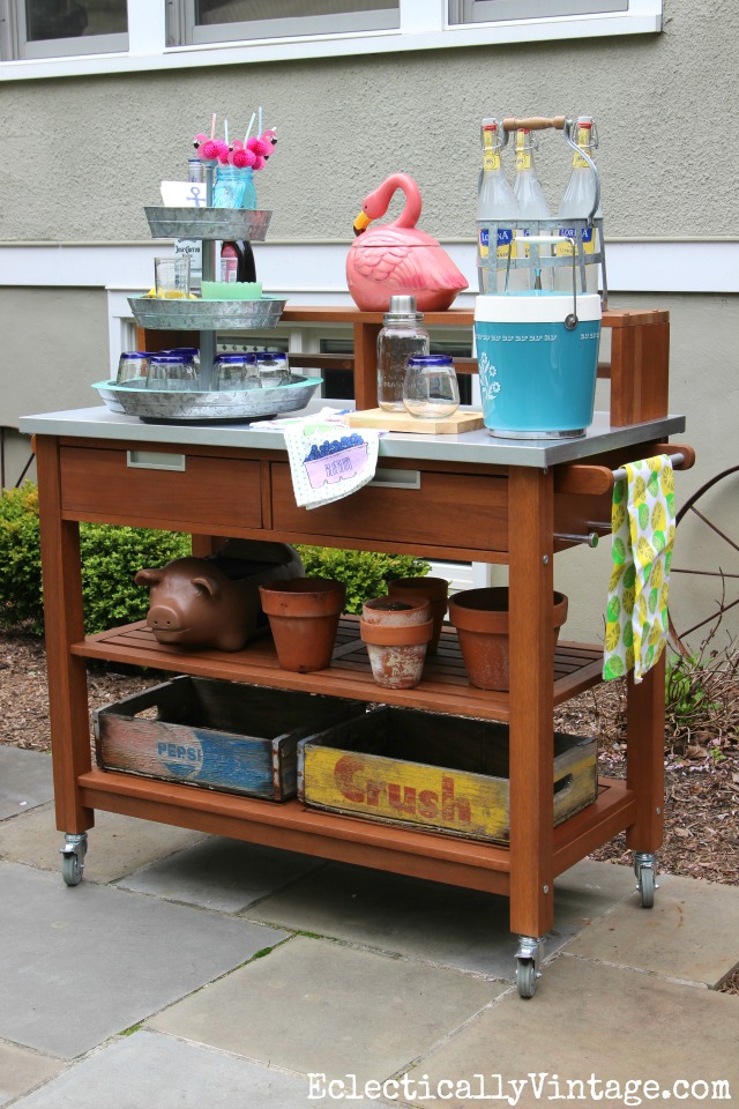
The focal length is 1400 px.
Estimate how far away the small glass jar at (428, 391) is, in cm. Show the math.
Edges: (431, 354), (431, 419)
Actual size ≈ 14.8 cm
Size in pixels = 419 - 354 = 65 px
Distance from the camera = focal length · actual size / size in pixels = 1400 · 14.8 / 65 = 318.8 cm
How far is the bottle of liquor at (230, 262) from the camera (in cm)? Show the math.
Edges: (231, 242), (229, 283)
Actual size ≈ 10.5 cm
Size in pixels = √((231 - 229)² + (283 - 242)²) = 41 px
Distance from the camera = focal length · actual size / size in pixels = 1400 · 10.5 / 41 = 358.5 cm
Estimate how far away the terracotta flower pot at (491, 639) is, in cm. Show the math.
Edges: (449, 614), (567, 614)
Actual size ≈ 27.8 cm
Size in pixels = 567 - 449 = 118 px
Distance from the camera = focal length · actual size / size in pixels = 1400 · 27.8 / 118 = 329.8 cm
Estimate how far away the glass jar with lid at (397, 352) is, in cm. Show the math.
Edges: (402, 295), (402, 411)
Actual size ≈ 27.9 cm
Size in pixels = 411 - 295 = 116 px
Distance from the camera = focal length · actual size / size in pixels = 1400 · 27.9 / 116 = 336.7 cm
